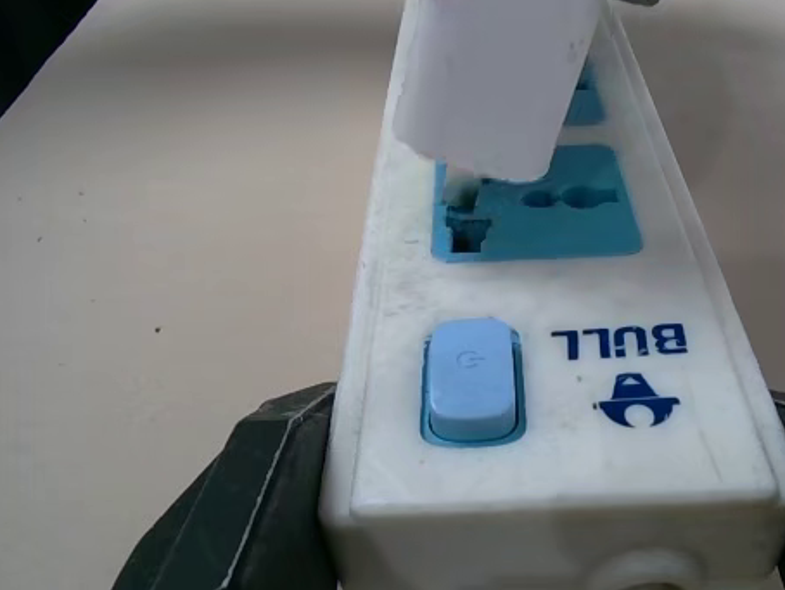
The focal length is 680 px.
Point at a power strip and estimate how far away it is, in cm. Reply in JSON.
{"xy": [576, 448], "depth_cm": 7.8}
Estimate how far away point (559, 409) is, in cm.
8.1
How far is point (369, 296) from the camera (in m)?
0.096
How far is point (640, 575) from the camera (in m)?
0.078
